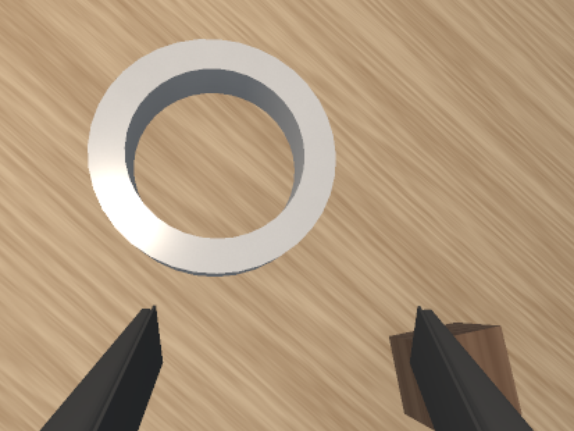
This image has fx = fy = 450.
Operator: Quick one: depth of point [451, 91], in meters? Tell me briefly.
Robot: Point [451, 91] sits 0.248 m from the camera.
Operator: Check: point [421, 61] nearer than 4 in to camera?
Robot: no
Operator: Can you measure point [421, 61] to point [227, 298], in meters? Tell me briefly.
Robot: Point [421, 61] and point [227, 298] sit about 0.164 m from each other.
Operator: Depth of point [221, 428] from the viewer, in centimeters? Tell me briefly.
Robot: From the lens, point [221, 428] is about 19.5 cm away.
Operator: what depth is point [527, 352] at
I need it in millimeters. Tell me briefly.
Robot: Point [527, 352] is at a depth of 226 mm.
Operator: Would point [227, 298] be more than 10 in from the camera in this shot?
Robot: no
